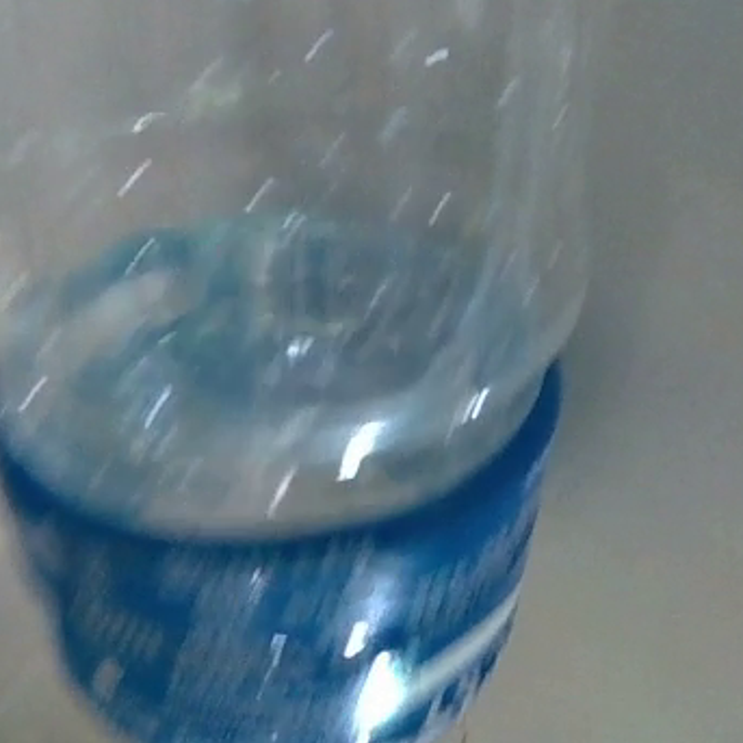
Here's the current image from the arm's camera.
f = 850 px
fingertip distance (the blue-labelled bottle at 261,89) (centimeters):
7.8
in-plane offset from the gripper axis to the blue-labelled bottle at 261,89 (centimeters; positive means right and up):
[-1.5, 5.3]
